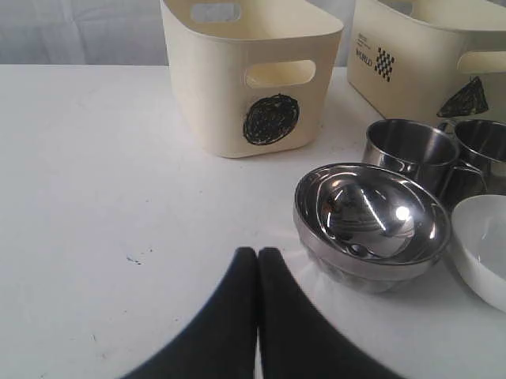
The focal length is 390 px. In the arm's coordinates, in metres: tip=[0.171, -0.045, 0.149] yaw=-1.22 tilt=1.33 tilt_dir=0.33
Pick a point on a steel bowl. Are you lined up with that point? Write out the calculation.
Steel bowl: pixel (371, 225)
Going straight down, the gripper lands: below the image
Error right in the image ≈ 0.105 m
Error up in the image ≈ 0.152 m
Image right, in the arm's axes = (cos(yaw), sin(yaw)) = (cos(-1.22), sin(-1.22)) = (0.344, -0.939)
Image up, in the arm's axes = (-sin(yaw), cos(yaw)) = (0.939, 0.344)
Move = error right * image right + error up * image up = 0.105 * (0.344, -0.939) + 0.152 * (0.939, 0.344) = (0.179, -0.046) m
Goal = tip + move = (0.171, -0.045) + (0.179, -0.046) = (0.350, -0.091) m
Length of the move = sqrt(0.179^2 + (-0.046)^2) = 0.185 m
Lined up (within 0.02 m)? 0.185 >= 0.02, so no
